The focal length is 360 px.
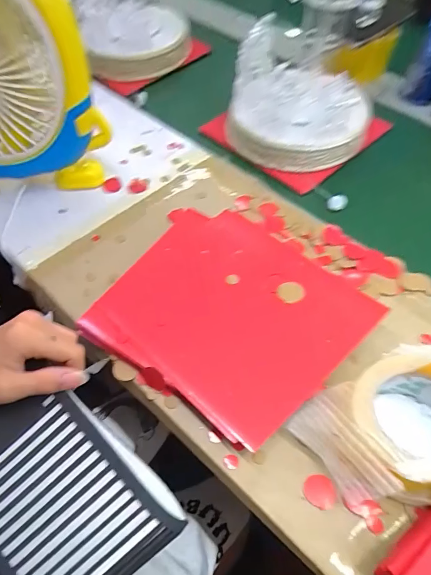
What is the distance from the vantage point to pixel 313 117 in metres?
0.608

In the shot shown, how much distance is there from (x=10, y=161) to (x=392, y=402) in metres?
0.563

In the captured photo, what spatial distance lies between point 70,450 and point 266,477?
0.606 ft

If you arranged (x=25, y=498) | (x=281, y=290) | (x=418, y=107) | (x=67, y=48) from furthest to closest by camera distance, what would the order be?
(x=418, y=107) > (x=67, y=48) > (x=281, y=290) > (x=25, y=498)

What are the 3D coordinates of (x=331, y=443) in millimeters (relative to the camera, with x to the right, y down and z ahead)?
(100, 141, 305)

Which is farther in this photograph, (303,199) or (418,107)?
(418,107)

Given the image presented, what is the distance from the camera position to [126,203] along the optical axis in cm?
56.2

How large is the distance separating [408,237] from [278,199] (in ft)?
0.758

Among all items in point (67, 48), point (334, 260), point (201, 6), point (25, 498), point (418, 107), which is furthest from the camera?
point (201, 6)

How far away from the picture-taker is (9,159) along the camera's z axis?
51.4 cm

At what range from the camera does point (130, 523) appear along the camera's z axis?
0.750 feet

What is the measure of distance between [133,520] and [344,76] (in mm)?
598

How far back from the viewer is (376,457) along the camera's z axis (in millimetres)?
285

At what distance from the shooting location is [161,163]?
62.5 centimetres

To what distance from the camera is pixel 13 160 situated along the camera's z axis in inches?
20.37

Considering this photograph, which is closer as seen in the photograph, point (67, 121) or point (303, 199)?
point (67, 121)

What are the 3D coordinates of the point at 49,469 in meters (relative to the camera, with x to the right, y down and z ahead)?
(-0.130, 0.142, 0.241)

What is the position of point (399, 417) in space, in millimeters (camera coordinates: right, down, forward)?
(179, 135, 359)

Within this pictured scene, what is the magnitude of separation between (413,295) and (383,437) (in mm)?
221

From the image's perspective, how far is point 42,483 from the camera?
0.782 feet

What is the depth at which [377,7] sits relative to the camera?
56.0 centimetres

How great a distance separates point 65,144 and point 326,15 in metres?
0.372

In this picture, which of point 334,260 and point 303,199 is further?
point 303,199
